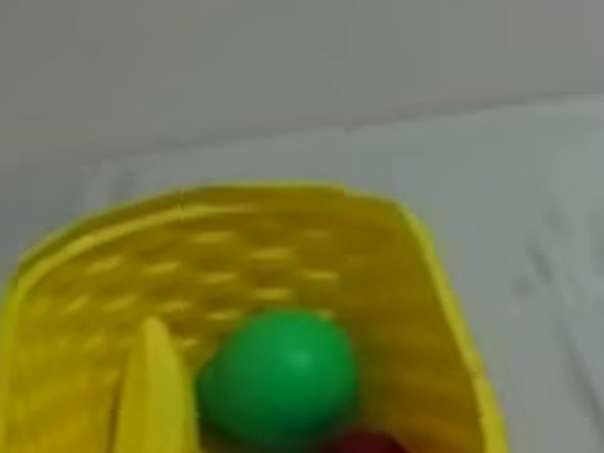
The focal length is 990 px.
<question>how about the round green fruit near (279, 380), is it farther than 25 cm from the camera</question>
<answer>yep</answer>
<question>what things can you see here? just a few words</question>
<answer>basket, banana-like object, round object, dark red object</answer>
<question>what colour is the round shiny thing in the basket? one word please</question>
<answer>green</answer>
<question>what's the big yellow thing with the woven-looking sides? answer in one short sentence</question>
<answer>it's a basket.</answer>
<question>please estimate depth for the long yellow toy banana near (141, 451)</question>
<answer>Its depth is about 41.8 cm.</answer>
